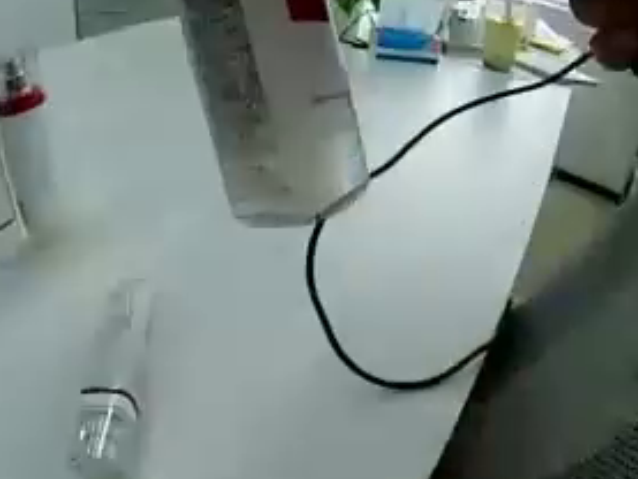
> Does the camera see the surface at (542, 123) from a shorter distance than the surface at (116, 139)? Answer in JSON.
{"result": false}
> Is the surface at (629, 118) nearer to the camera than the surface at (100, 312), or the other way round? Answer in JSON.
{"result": "surface at (100, 312)"}
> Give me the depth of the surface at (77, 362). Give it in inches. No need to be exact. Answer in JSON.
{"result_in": 10}
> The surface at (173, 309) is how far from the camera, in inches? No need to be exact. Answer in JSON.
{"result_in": 12}
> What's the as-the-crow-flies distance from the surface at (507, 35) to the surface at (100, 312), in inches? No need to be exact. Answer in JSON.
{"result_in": 38}
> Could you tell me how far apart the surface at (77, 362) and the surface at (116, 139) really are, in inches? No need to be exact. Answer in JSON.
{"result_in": 14}
